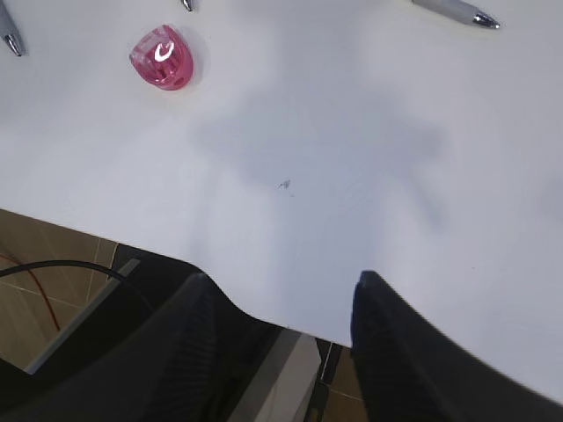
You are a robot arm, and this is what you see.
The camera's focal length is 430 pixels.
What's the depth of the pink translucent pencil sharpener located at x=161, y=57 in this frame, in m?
Roughly 0.294 m from the viewpoint.
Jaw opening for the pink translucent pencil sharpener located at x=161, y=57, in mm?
It measures about 41 mm.
